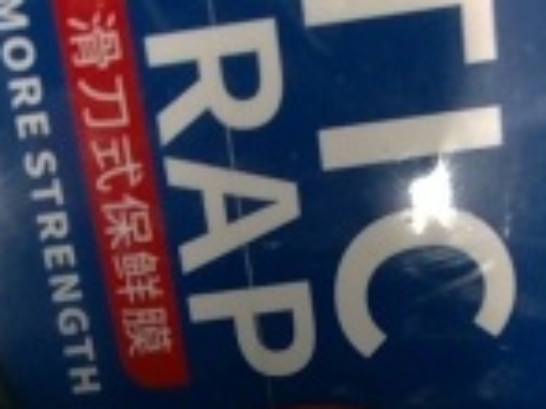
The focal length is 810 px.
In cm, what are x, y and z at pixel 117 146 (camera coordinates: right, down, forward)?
(-1.3, -0.5, 6.7)

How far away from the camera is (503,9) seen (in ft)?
0.211

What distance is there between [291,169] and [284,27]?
0.037 ft

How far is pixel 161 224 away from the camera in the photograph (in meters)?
0.068

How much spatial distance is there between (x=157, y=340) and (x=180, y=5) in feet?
0.092

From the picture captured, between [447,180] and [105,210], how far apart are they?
0.094ft

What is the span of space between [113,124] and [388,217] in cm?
2.4

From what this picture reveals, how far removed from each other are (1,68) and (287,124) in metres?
0.024

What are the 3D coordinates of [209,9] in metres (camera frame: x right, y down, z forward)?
(-0.005, -0.015, 0.064)

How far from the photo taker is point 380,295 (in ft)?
0.226

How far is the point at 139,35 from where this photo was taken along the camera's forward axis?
6.5 centimetres

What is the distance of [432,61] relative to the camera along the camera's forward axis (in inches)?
2.55

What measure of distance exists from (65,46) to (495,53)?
0.112 ft

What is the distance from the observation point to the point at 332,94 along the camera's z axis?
0.215 ft

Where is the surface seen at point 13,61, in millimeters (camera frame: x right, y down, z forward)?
(-21, -11, 66)

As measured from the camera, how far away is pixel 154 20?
2.54 inches

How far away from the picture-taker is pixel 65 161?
0.067m

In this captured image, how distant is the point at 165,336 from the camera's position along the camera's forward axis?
70 millimetres
